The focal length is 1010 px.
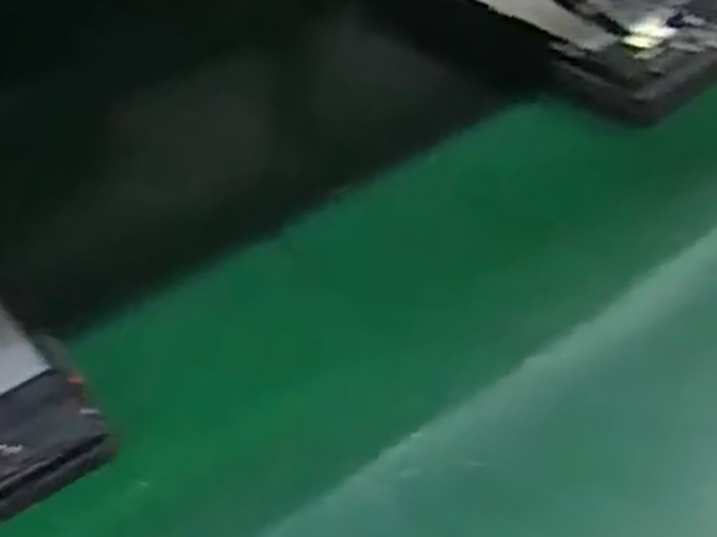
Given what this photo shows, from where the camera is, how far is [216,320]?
0.50 metres

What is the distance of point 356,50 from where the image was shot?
3.315ft

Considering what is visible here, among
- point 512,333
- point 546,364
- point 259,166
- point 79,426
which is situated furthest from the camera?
point 259,166

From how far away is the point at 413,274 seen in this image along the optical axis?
0.55 meters

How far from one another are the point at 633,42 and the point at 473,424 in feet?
1.04

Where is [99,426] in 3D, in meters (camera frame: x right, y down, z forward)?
(-0.111, 0.068, 0.422)

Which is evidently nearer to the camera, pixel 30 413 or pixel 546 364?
pixel 30 413

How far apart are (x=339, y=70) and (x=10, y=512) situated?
698 millimetres

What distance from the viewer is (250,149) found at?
1.08 m

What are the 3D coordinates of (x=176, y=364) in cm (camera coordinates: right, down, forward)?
(-8.7, 4.6, 47.6)

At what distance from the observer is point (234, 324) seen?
50.4 cm

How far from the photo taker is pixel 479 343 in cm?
50.9

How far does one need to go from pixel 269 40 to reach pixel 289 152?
0.382 ft

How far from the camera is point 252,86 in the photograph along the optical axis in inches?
41.45

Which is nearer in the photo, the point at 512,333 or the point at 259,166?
the point at 512,333

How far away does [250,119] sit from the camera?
42.12 inches

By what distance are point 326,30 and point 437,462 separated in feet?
2.23

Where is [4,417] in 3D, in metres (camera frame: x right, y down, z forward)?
(-0.151, 0.064, 0.418)

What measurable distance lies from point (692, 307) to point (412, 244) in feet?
0.48

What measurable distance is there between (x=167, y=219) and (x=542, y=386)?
2.229 feet

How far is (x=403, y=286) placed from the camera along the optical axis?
54.1cm

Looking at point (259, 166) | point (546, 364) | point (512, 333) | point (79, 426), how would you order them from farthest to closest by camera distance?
1. point (259, 166)
2. point (512, 333)
3. point (546, 364)
4. point (79, 426)

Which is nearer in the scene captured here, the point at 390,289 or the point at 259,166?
the point at 390,289
